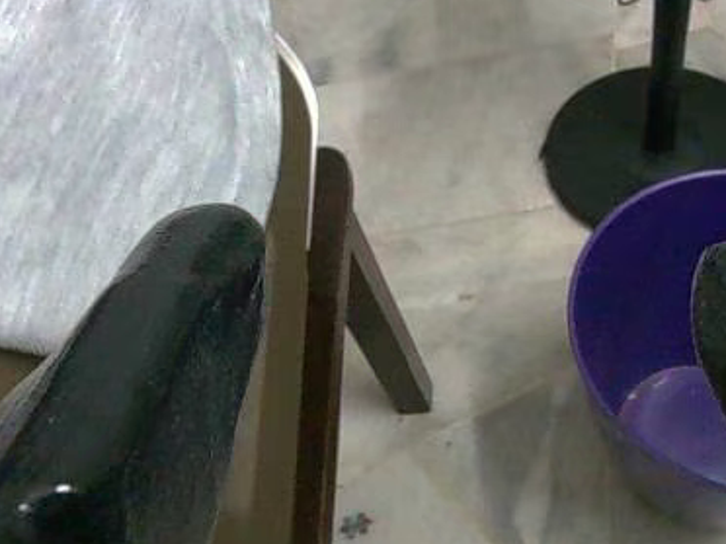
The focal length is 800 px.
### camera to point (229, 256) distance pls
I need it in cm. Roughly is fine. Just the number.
9

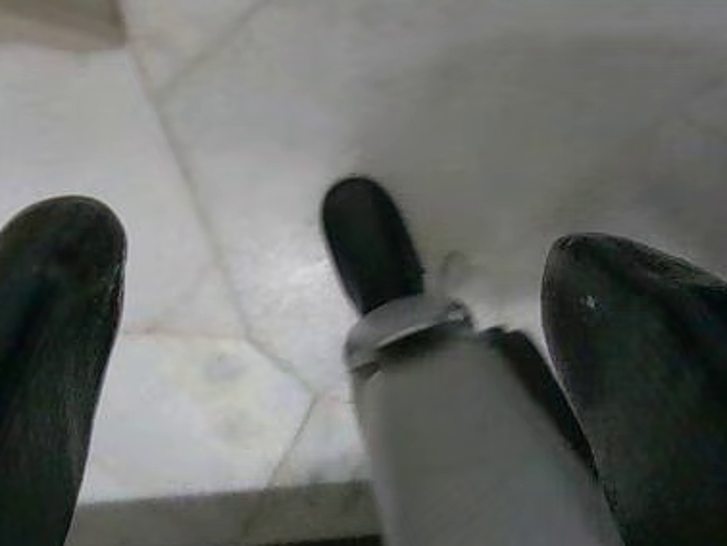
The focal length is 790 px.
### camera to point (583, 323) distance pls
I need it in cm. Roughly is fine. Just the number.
10

